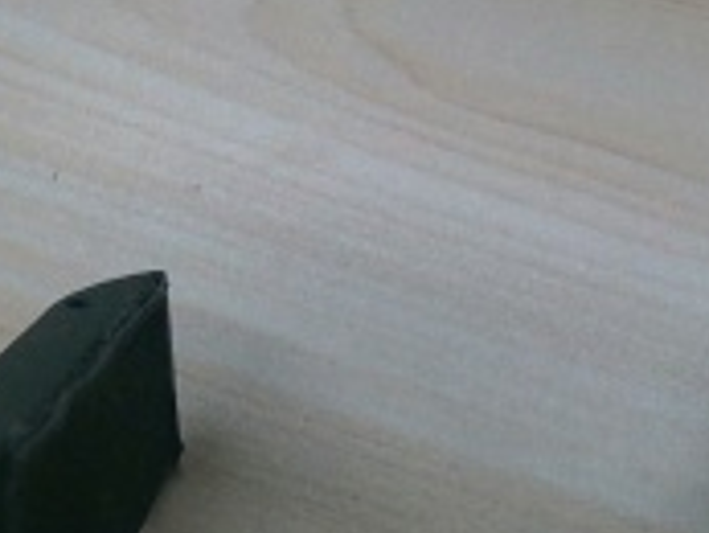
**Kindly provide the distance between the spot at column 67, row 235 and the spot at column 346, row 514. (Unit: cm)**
5.5

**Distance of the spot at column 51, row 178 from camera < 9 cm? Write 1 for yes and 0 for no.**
0

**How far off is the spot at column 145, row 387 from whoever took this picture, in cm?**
8.5

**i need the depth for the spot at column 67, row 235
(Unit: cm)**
12.5

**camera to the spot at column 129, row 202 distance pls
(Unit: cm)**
12.7

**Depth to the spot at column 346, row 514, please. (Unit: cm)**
10.4

